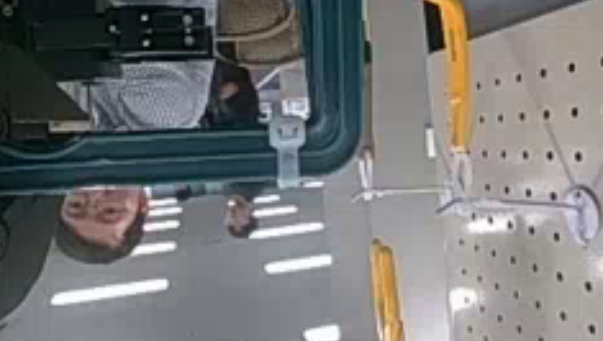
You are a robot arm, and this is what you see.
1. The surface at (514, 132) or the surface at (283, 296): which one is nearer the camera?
the surface at (514, 132)
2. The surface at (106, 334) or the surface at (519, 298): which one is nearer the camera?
the surface at (519, 298)
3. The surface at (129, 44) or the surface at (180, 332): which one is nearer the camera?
the surface at (129, 44)
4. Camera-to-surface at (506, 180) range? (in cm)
44.2 centimetres
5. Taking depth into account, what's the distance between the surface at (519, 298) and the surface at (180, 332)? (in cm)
302.1 centimetres
